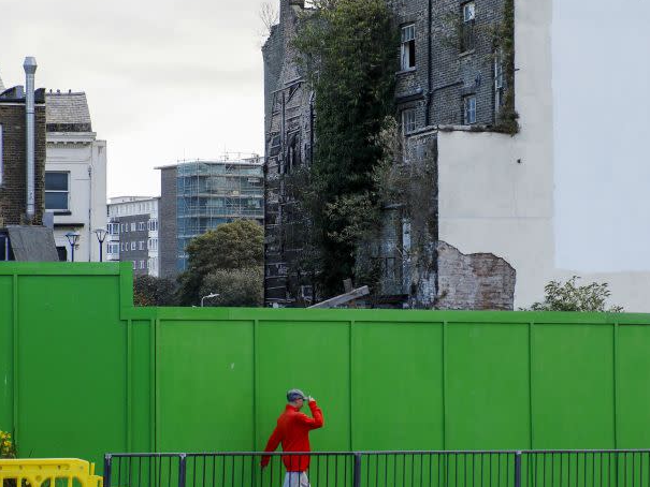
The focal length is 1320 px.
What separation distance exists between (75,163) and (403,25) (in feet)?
81.6

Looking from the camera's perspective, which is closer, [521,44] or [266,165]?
[521,44]

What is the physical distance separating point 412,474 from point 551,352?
9.02ft

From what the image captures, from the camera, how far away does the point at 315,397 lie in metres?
17.1

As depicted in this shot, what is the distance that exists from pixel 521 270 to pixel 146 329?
59.7 ft

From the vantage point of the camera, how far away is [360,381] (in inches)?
680

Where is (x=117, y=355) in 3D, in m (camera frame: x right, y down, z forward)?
(-2.58, 1.40, 16.55)

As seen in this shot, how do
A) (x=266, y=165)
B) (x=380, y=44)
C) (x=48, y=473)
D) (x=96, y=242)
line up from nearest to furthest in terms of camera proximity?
(x=48, y=473)
(x=380, y=44)
(x=266, y=165)
(x=96, y=242)

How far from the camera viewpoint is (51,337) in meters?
16.6

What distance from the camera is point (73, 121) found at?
61543mm

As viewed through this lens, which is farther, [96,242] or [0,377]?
[96,242]

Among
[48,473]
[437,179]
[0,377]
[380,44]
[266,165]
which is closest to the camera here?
[48,473]

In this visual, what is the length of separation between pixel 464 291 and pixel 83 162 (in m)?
31.0

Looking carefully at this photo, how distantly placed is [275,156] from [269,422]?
3141 centimetres

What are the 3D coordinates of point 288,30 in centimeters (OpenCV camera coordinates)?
(-128, -750, 4651)

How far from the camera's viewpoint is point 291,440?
16.0 metres

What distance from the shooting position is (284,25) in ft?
154

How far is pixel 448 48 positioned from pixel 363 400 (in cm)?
2141

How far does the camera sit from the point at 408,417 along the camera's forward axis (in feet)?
57.4

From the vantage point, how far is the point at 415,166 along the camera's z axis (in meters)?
34.2

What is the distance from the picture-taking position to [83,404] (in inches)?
652

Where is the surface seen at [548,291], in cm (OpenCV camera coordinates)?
(541, 116, 3165)

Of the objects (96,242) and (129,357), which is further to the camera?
(96,242)
